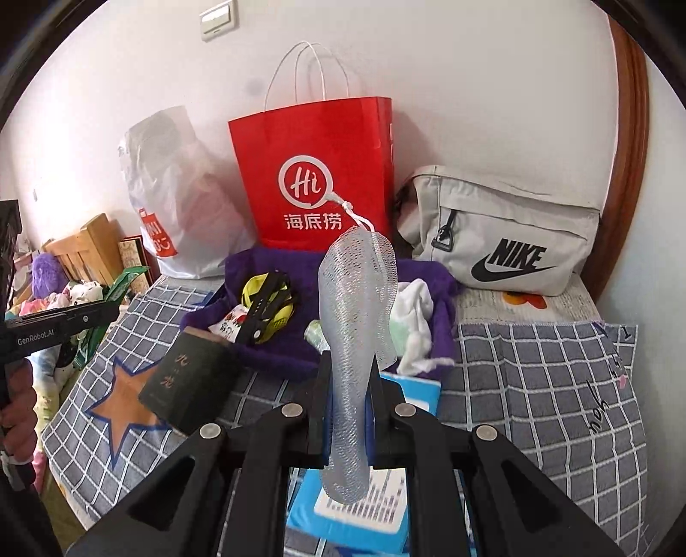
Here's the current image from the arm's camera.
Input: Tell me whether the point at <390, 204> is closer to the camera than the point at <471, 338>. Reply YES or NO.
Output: NO
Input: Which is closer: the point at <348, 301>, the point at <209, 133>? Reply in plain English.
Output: That's the point at <348, 301>.
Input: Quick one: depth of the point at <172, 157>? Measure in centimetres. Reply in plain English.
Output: 29.8 cm.
